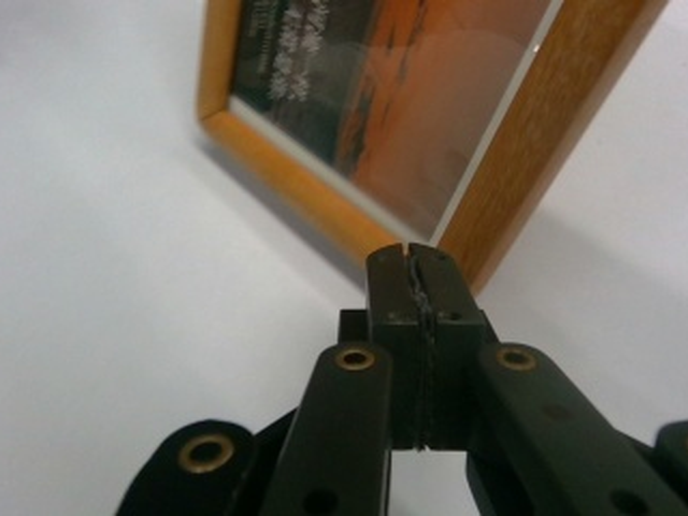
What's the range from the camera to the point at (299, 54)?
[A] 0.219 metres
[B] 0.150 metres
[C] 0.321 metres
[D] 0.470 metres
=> B
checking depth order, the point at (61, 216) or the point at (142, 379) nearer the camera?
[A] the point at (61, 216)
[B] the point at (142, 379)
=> B
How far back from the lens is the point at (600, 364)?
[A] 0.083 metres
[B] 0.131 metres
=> B
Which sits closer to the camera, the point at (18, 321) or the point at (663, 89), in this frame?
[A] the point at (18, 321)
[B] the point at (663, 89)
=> A
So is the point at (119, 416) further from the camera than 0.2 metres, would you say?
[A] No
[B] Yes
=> A
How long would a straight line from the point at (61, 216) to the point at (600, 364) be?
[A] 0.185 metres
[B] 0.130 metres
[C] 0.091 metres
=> A
